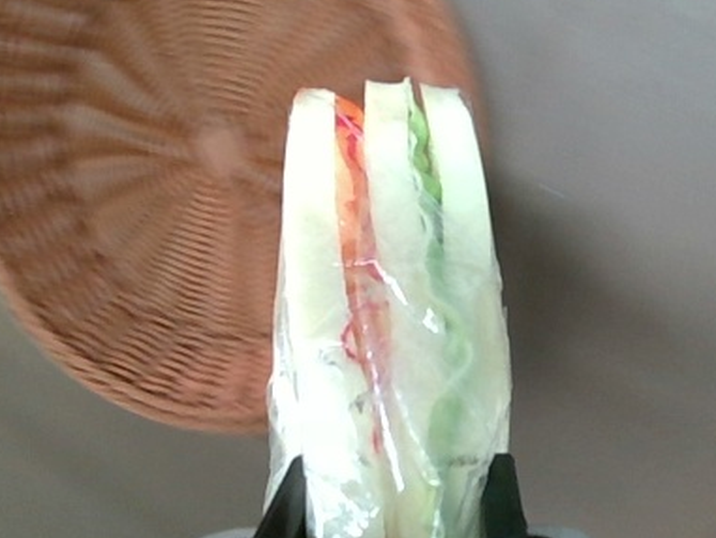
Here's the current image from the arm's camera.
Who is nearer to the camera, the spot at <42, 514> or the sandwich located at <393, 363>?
The sandwich located at <393, 363> sits closer.

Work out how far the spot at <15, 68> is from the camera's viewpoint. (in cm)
That's 42.3 centimetres.

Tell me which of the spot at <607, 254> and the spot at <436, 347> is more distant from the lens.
My answer is the spot at <607, 254>.

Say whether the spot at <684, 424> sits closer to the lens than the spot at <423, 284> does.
Nope.

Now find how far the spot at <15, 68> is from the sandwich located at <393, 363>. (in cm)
It's about 36.2 centimetres.

